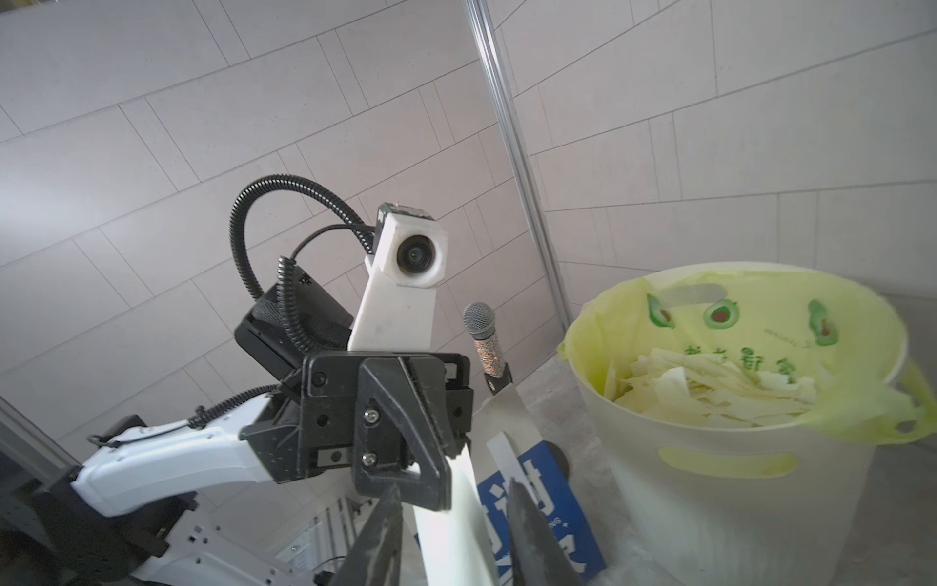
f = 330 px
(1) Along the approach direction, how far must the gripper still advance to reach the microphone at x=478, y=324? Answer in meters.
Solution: 0.361 m.
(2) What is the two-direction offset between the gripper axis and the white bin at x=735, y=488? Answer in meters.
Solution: 0.235 m right / 0.158 m down.
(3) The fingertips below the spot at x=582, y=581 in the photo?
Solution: No.
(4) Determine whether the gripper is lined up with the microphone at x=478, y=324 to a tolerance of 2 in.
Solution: No.
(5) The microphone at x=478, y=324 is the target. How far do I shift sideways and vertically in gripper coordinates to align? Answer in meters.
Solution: 0.033 m right / 0.144 m down.
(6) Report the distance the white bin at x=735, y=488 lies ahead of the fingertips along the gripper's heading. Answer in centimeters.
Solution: 12.3 cm.
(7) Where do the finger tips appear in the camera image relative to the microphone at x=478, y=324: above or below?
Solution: Below.
